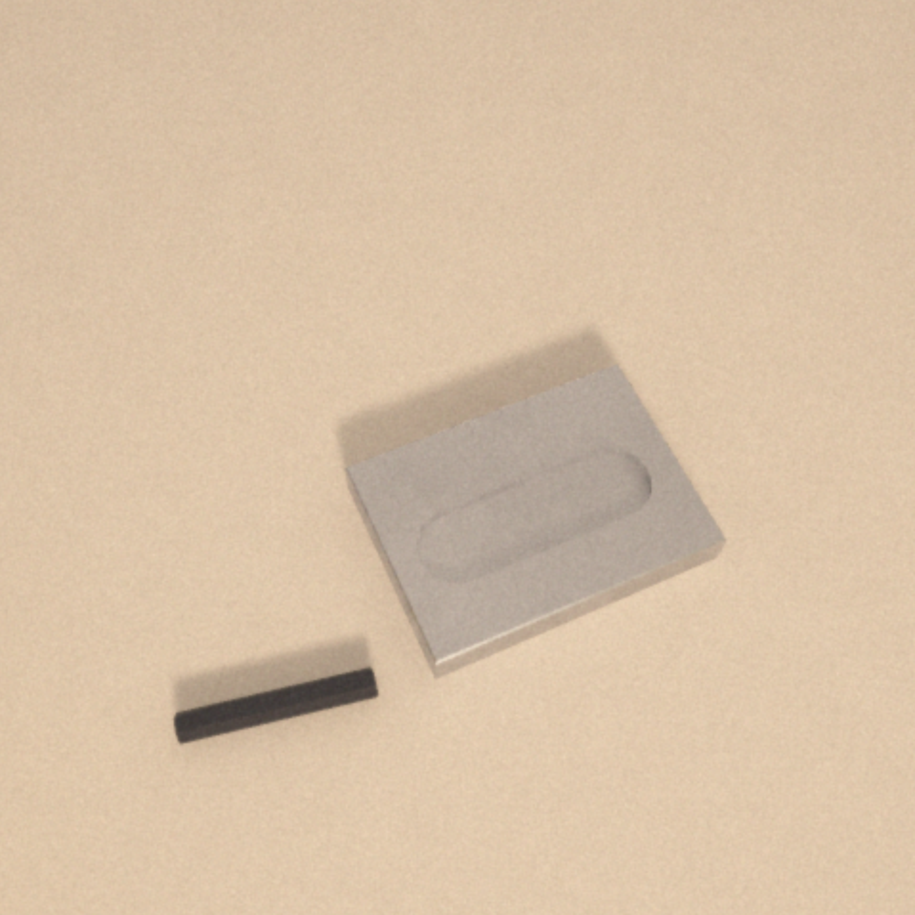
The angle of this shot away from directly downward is 29°.
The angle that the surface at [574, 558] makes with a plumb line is 90°.
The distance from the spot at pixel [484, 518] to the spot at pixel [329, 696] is 0.05 metres.
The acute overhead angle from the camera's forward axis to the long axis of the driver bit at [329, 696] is 74°.
